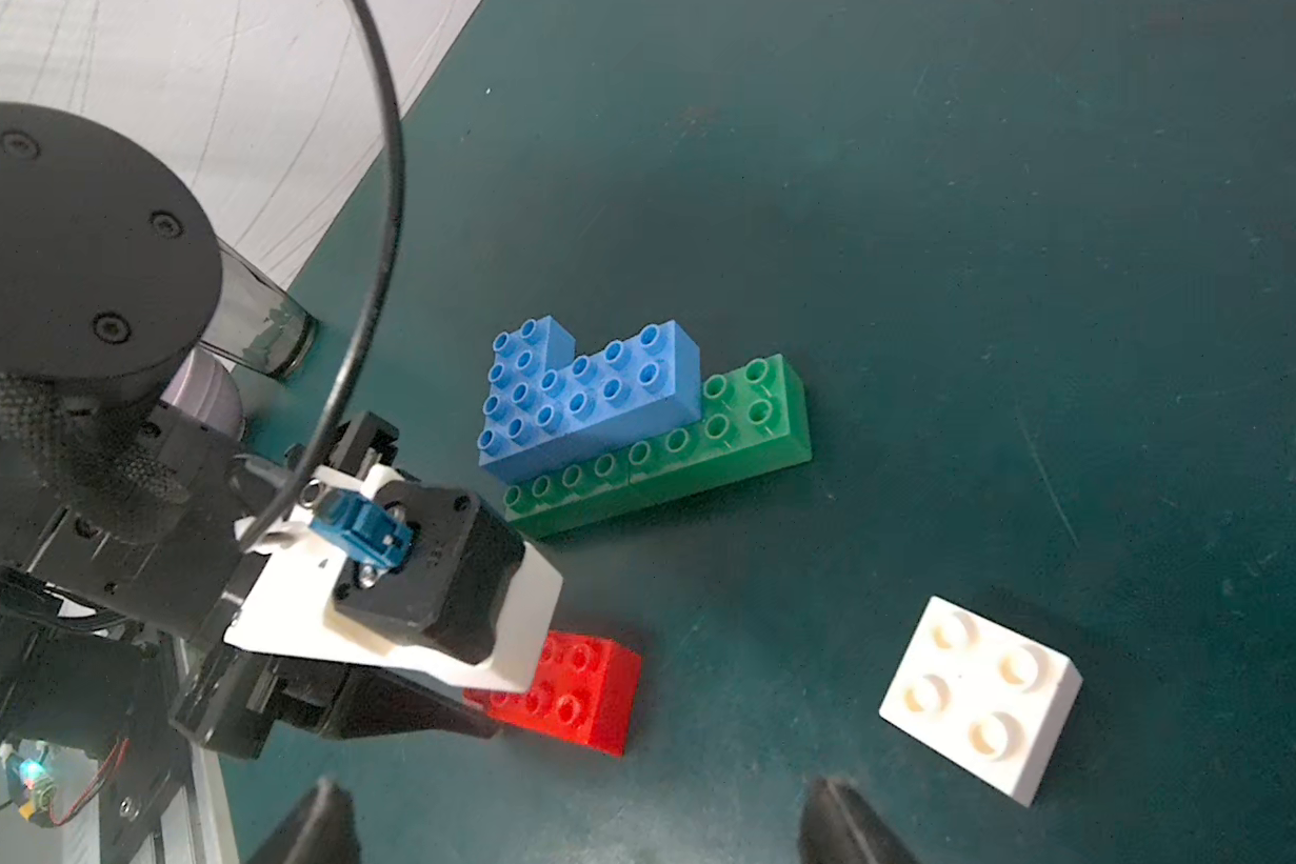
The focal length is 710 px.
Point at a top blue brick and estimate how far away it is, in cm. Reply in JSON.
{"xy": [622, 396], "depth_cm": 26.3}
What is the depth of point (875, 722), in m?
0.200
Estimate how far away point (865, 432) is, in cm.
24.2
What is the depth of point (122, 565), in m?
0.200
